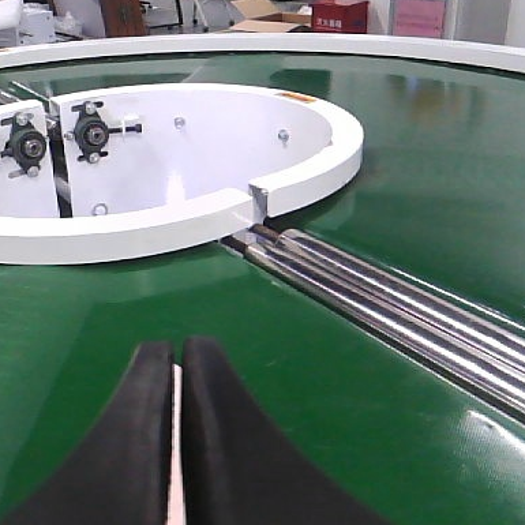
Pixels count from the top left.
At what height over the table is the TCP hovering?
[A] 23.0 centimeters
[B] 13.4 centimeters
[A] 23.0 centimeters
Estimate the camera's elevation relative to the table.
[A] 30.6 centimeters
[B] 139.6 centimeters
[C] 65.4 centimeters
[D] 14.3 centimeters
[A] 30.6 centimeters
